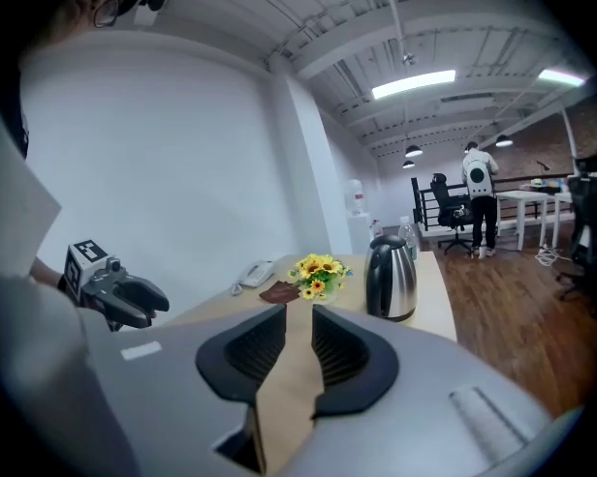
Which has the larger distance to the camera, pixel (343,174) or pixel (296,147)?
Pixel (343,174).
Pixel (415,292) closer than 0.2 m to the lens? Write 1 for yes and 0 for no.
0
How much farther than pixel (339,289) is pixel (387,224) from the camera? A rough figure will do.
~4.5 m.
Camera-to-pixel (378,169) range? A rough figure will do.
~4.9 m.
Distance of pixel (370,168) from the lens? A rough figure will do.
~4.4 m.
